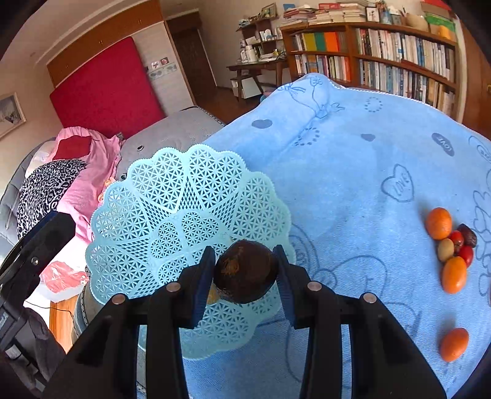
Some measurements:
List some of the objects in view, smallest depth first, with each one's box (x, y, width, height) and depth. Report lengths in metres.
- light blue plastic basket: [86, 144, 210, 214], 0.216 m
- wooden desk: [227, 60, 61, 42], 1.797 m

